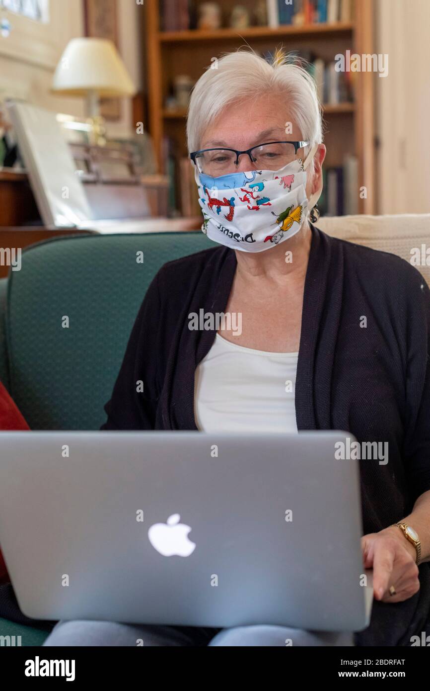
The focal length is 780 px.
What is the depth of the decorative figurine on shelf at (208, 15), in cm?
419.1
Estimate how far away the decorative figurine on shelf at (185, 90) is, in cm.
430.5
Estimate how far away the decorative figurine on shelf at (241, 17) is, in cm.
416.0
